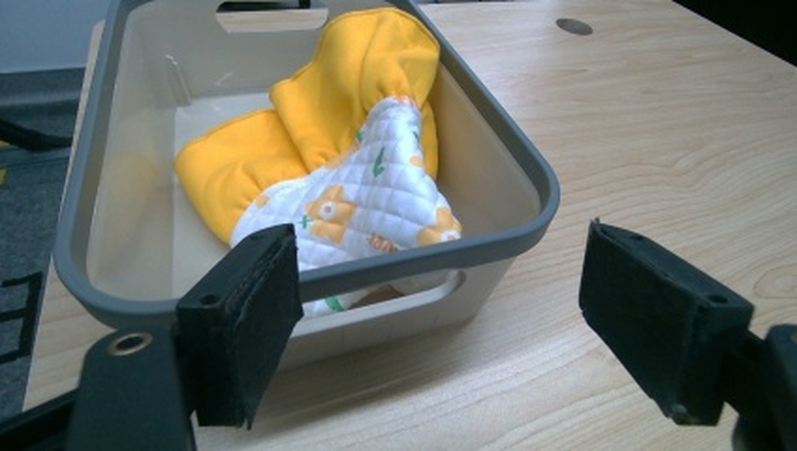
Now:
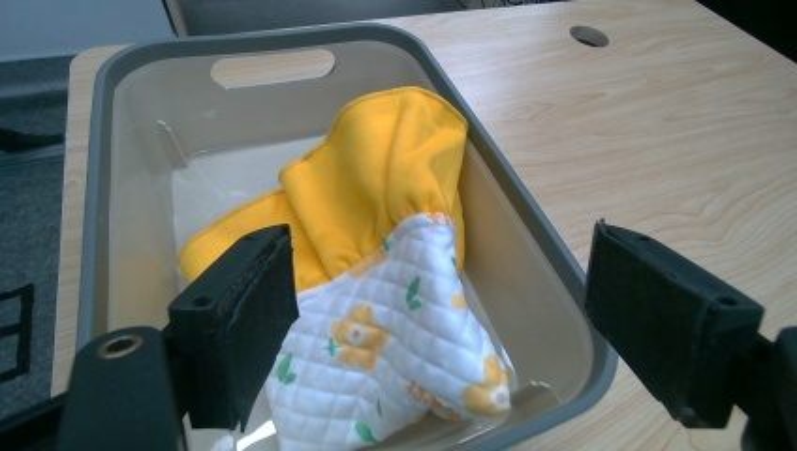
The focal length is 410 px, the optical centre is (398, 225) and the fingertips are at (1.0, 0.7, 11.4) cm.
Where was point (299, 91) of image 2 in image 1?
[296, 40]
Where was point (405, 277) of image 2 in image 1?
[373, 154]
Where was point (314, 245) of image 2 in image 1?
[297, 145]
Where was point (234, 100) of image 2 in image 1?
[236, 45]
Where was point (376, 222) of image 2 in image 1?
[352, 118]
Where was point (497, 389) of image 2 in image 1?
[448, 232]
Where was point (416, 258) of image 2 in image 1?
[382, 134]
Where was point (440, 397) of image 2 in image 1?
[397, 242]
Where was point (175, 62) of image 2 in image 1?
[184, 1]
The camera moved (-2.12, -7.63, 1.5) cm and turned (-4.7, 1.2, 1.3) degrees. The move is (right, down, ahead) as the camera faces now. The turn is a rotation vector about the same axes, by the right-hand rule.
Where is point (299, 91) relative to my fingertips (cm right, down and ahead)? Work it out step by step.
Match in image 1: (296, 40)
Lens distortion: small
Without the rotation = (296, 40) rotated by (4.7, -1.2, -1.3) degrees = (278, -1)
Disparity in y = -1 − 91 = -92 px
Pixels from centre = -1 − 225 = -226 px
Depth = (focal length × move down − pixels from centre × move ahead) ÷ disparity = (410 × (-7.63) − (-226) × 1.5) ÷ (-92) = (-3128.3 − (-339)) ÷ (-92) = -2789.3 ÷ (-92) = 30.3 cm
Right of the camera = (x − centre x) × depth ÷ focal length = (299 − 398) × 30.3 ÷ 410 = -7.3 cm
Down from the camera = (y − centre y) × depth ÷ focal length = (91 − 225) × 30.3 ÷ 410 = -9.9 cm
From the fingertips = (right, down, depth) − fingertips = (-7.3, -9.9, 30.3) − (1.0, 0.7, 11.4) = (-8.3, -10.6, 18.9) cm
Between the fingers? no
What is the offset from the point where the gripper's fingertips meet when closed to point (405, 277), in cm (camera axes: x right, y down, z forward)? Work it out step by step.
Match in image 1: (373, 154)
Lens distortion: small
Without the rotation = (373, 154) rotated by (4.7, -1.2, -1.3) degrees = (362, 119)
Disparity in y = 119 − 277 = -158 px
Pixels from centre = 119 − 225 = -106 px
Depth = (focal length × move down − pixels from centre × move ahead) ÷ disparity = (410 × (-7.63) − (-106) × 1.5) ÷ (-158) = (-3128.3 − (-159)) ÷ (-158) = -2969.3 ÷ (-158) = 18.8 cm
Right of the camera = (x − centre x) × depth ÷ focal length = (405 − 398) × 18.8 ÷ 410 = 0.3 cm
Down from the camera = (y − centre y) × depth ÷ focal length = (277 − 225) × 18.8 ÷ 410 = 2.4 cm
From the fingertips = (right, down, depth) − fingertips = (0.3, 2.4, 18.8) − (1.0, 0.7, 11.4) = (-0.7, 1.7, 7.4) cm
Between the fingers? no
